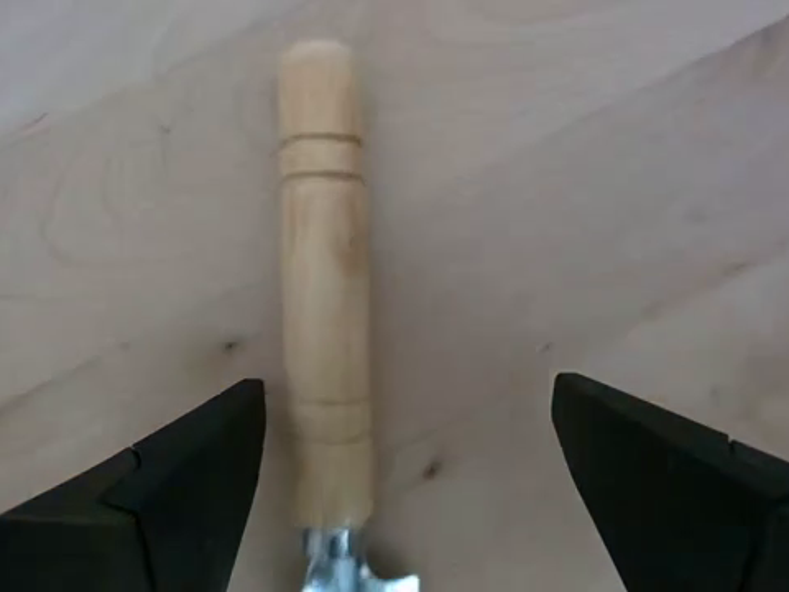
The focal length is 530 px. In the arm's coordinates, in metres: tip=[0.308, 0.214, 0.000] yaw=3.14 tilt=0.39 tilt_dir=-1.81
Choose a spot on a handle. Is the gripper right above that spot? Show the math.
Handle: pixel (324, 262)
Going straight down, the gripper lands at: (403, 392)
Gap right in the picture: about -0.016 m
Gap up in the picture: about 0.026 m
Picture right, in the arm's axes = (cos(yaw), sin(yaw)) = (cos(3.14), sin(3.14)) = (-1.000, 0.002)
Picture up, in the arm's axes = (-sin(yaw), cos(yaw)) = (-0.002, -1.000)
Move = gap right * picture right + gap up * picture up = -0.016 * (-1.000, 0.002) + 0.026 * (-0.002, -1.000) = (0.016, -0.026) m
Target = tip + move = (0.308, 0.214) + (0.016, -0.026) = (0.324, 0.188) m
Distance to move = sqrt(0.016^2 + (-0.026)^2) = 0.031 m
Lined up (within 0.02 m)? 0.031 >= 0.02, so no
